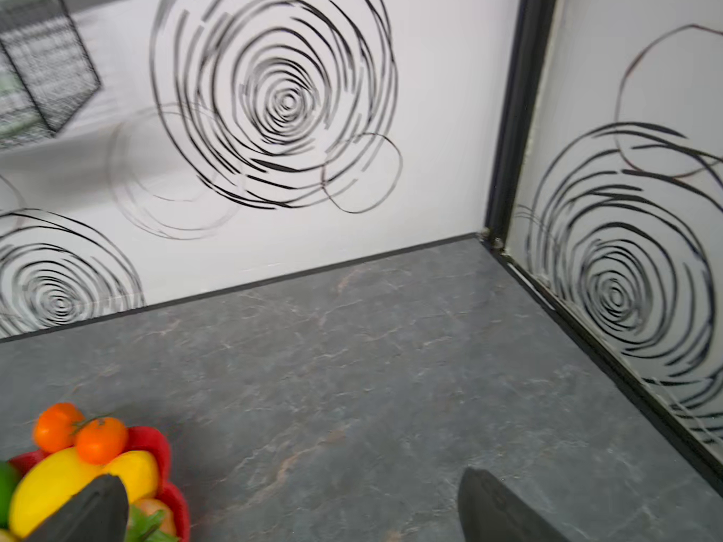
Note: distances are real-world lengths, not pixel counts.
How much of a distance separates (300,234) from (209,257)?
15.9cm

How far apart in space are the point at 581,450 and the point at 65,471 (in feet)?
1.533

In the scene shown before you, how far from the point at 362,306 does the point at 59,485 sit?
0.389 m

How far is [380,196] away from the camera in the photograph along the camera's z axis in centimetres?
59.0

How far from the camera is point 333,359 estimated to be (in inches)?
17.51

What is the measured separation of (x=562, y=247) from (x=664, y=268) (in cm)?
13.4

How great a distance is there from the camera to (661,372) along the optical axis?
1.443ft

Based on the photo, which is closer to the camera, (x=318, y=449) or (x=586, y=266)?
(x=318, y=449)

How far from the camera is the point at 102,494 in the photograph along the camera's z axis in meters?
0.071

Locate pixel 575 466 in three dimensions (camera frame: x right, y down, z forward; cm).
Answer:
(17.8, 15.9, 34.5)

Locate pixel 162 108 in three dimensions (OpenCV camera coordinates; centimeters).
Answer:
(-26.9, -20.6, 44.6)

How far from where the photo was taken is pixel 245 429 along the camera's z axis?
372mm

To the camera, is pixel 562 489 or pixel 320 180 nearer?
pixel 562 489

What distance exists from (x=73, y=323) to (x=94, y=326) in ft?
0.255

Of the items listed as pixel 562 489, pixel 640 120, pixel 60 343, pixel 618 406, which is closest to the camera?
pixel 562 489

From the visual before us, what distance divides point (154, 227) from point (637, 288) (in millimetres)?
629

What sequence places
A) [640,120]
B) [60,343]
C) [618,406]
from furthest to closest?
[60,343] → [640,120] → [618,406]

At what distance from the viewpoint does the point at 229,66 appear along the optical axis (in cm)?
44.5

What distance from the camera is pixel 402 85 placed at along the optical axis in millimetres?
514

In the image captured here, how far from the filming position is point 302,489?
12.77 inches

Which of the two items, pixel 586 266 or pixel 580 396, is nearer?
pixel 580 396

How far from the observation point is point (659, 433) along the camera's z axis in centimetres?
36.9

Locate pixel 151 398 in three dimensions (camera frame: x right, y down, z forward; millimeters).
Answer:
(-267, 152, 405)
